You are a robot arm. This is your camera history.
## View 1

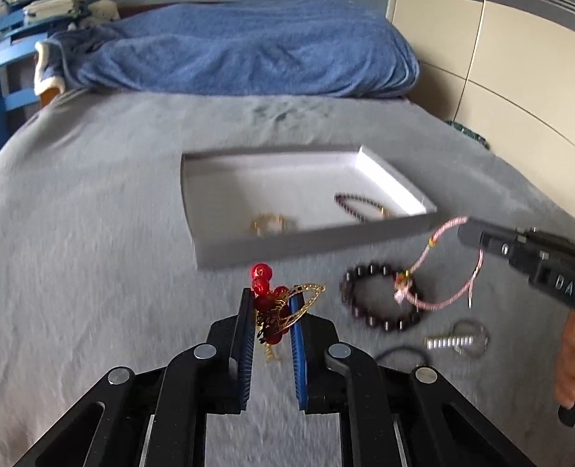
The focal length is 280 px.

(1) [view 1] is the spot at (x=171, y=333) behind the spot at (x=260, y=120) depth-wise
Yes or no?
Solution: No.
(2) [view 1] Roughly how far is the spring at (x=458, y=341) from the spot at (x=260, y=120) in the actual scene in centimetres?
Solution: 53.9 centimeters.
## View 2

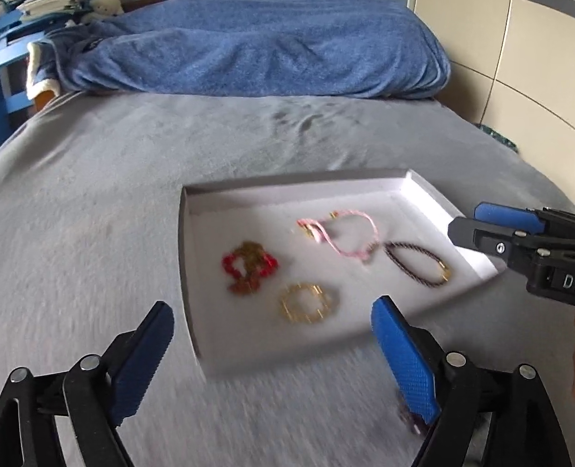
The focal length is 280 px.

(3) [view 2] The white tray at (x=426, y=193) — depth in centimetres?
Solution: 33.3 centimeters.
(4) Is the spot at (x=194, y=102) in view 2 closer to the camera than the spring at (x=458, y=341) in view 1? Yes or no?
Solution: No.
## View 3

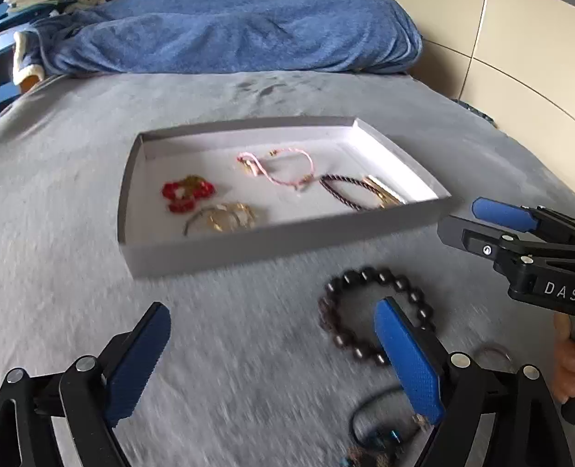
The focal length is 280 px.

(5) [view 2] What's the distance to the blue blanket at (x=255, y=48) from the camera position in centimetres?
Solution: 67.7 centimeters.
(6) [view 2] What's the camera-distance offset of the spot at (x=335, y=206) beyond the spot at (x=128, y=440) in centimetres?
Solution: 20.5 centimeters.
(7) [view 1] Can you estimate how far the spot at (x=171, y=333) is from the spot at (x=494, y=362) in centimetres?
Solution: 29.9 centimeters.
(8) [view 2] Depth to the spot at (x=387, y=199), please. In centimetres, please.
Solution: 35.1 centimeters.
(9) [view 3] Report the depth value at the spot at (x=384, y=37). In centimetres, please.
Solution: 72.3 centimeters.
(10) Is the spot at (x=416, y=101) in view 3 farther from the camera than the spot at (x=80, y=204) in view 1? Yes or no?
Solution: Yes.
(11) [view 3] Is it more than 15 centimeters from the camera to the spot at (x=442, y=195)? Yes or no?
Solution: Yes.
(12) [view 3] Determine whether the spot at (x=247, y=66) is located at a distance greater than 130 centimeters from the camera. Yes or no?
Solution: No.
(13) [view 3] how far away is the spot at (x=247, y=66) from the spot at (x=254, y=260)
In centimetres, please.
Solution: 74.3 centimeters.
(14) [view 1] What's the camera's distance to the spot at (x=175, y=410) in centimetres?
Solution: 5.0 centimeters.
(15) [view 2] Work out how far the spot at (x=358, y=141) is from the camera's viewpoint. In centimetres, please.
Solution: 48.7 centimeters.
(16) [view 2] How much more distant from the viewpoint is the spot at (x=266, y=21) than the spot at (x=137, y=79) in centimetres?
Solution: 12.6 centimeters.
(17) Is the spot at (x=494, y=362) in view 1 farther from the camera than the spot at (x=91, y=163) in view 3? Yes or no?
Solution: No.
